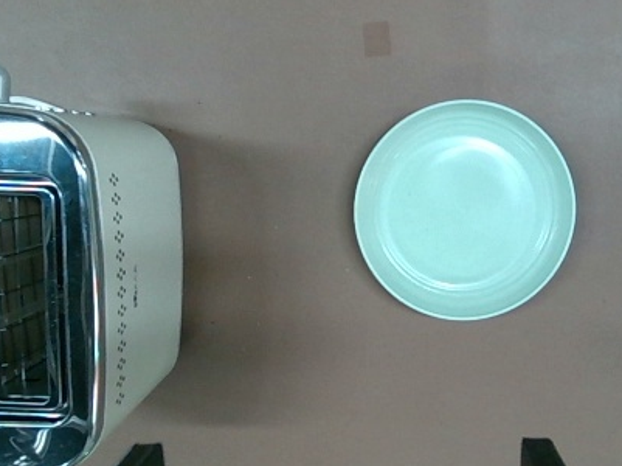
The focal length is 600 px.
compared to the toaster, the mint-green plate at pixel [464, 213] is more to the right in this shot.
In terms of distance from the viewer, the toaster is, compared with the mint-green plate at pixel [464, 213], closer.
